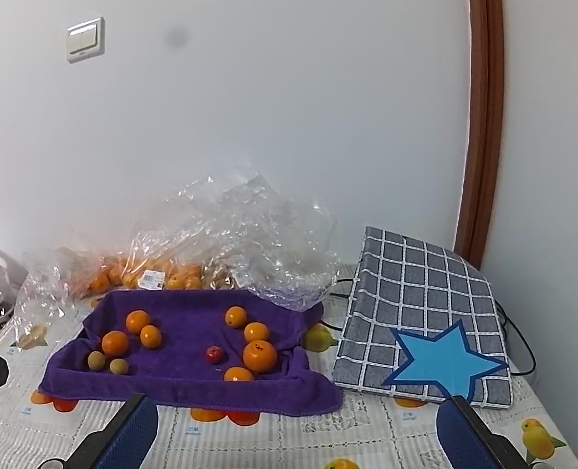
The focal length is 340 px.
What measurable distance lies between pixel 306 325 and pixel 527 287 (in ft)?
1.352

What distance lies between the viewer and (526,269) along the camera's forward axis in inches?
20.18

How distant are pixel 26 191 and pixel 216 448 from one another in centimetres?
72.9

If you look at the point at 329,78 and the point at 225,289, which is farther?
the point at 329,78

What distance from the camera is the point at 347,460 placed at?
0.926 feet

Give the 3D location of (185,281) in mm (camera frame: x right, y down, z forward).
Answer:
(-186, 80, 590)

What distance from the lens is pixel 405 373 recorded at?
0.371m

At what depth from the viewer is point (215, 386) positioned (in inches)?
13.54

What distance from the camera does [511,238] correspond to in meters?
0.565

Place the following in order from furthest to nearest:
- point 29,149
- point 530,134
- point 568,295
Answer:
point 29,149, point 530,134, point 568,295

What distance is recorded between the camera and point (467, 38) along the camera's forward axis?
566mm

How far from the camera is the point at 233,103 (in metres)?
0.615

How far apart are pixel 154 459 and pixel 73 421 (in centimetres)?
13.0

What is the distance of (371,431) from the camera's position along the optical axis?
0.314 meters

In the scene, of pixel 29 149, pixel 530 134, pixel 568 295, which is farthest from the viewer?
pixel 29 149

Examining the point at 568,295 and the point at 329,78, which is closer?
the point at 568,295

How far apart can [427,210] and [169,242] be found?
1.762 feet

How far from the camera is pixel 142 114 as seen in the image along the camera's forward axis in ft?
1.994

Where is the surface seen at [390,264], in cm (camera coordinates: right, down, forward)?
(16.9, 4.7, 54.8)

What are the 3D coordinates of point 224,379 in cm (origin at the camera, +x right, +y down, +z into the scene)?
(-7.8, 16.9, 37.1)

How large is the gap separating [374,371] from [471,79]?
0.618 meters

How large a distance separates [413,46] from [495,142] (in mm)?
253

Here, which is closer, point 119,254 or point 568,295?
point 568,295
